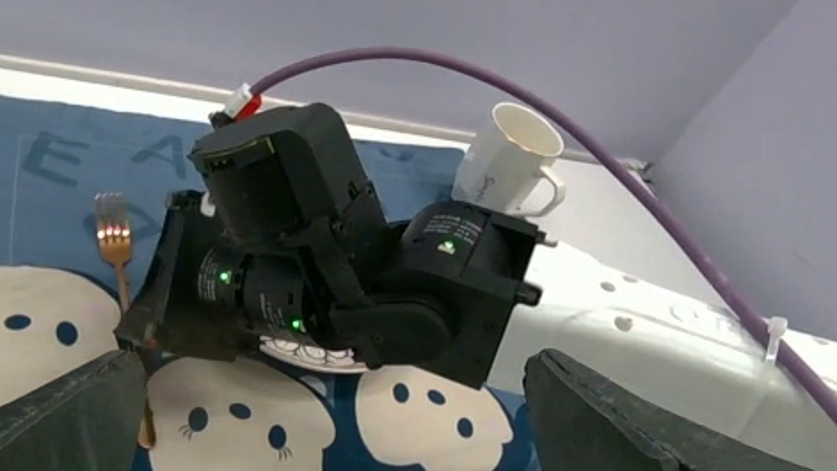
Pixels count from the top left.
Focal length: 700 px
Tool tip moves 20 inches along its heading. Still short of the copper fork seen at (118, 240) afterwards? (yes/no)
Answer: No.
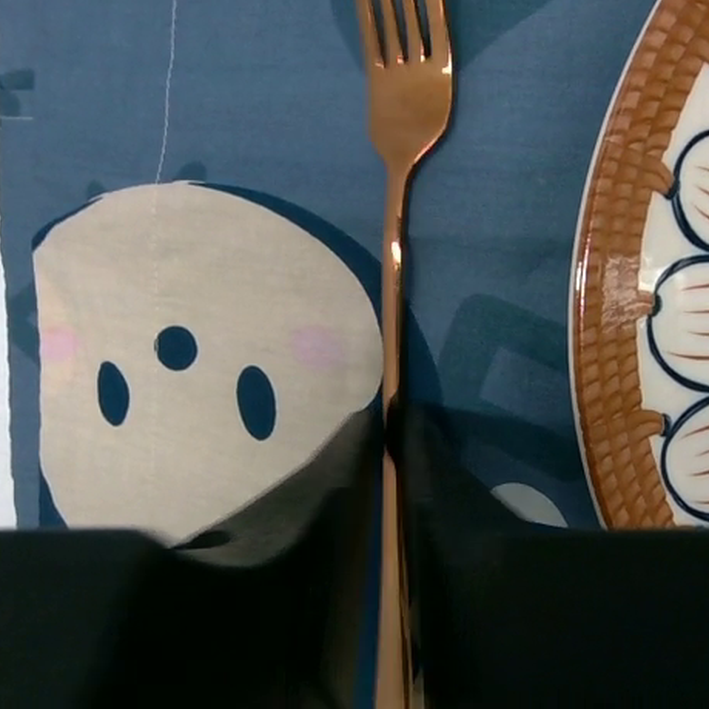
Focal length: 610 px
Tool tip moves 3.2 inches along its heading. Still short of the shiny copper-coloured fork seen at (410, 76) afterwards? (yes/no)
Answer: No.
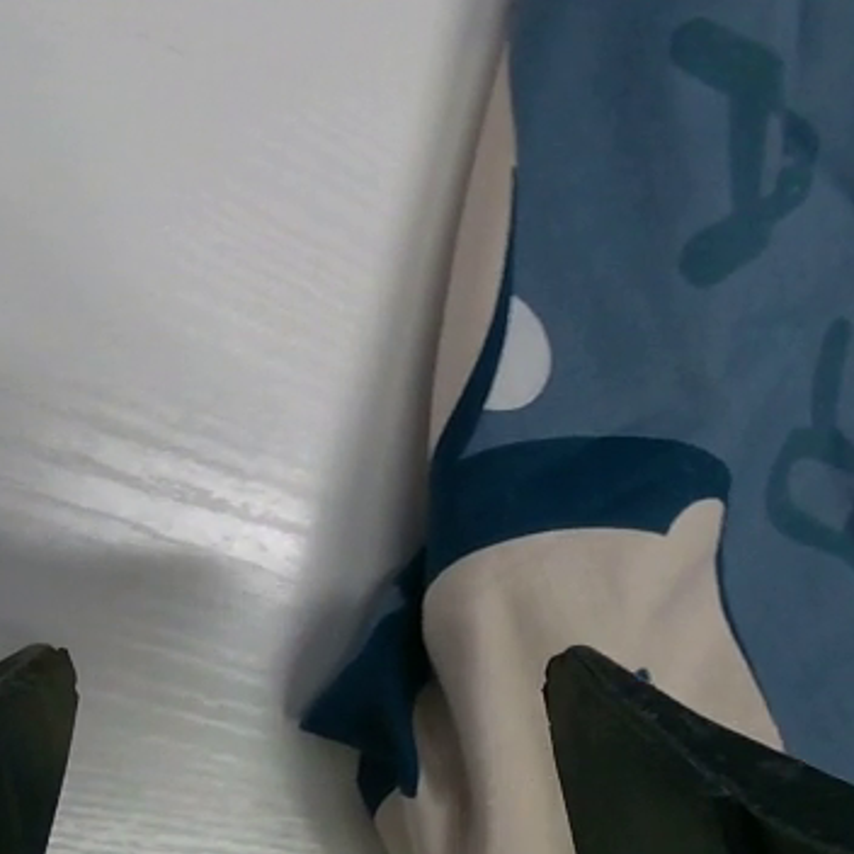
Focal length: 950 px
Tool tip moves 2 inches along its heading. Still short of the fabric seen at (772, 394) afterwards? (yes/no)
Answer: Yes.
